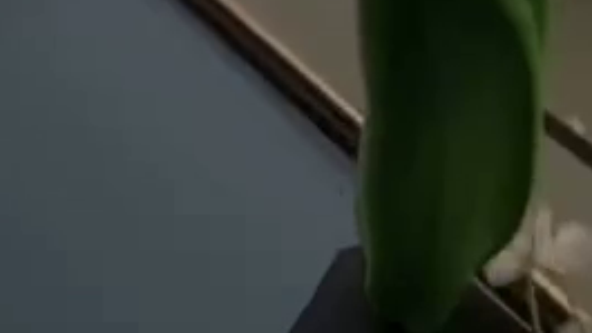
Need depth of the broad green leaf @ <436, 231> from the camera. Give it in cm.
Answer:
7.9 cm
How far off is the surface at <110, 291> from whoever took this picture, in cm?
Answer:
50.5 cm
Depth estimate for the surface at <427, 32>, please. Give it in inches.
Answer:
2.7 in
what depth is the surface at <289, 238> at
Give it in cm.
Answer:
54.2 cm
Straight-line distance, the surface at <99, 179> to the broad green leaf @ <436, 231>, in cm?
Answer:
52.0 cm
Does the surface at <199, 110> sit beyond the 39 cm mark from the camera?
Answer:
yes
